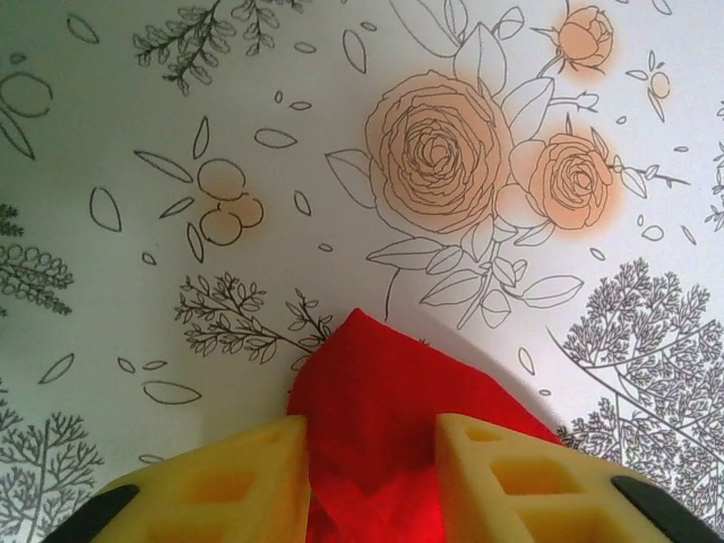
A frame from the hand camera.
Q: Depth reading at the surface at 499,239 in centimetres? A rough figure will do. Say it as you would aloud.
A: eleven centimetres
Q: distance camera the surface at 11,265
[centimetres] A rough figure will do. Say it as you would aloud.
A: eight centimetres
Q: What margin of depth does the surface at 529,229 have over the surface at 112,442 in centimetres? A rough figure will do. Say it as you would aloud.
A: three centimetres
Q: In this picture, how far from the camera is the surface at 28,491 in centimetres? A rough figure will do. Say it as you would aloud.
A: eight centimetres
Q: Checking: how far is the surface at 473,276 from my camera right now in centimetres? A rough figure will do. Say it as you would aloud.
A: eleven centimetres
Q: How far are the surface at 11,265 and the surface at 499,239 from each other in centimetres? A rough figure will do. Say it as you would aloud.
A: eleven centimetres
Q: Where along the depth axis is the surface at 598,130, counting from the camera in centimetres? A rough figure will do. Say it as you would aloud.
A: twelve centimetres
